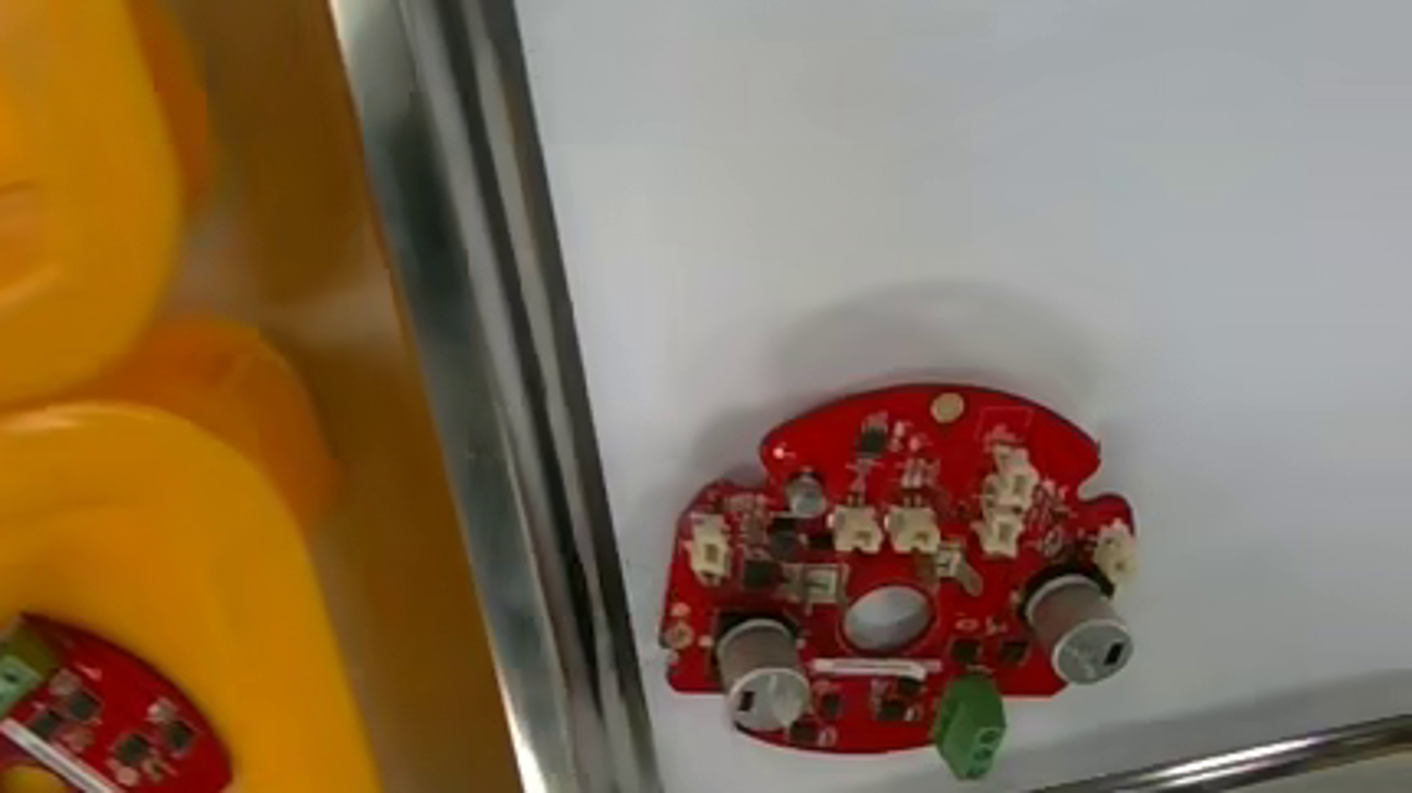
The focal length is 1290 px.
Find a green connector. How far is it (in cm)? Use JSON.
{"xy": [968, 725], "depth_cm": 26.1}
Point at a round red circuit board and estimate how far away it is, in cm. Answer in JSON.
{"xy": [971, 506], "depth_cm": 24.1}
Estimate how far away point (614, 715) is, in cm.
26.1
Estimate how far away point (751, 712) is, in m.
0.246
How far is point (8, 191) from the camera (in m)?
0.215
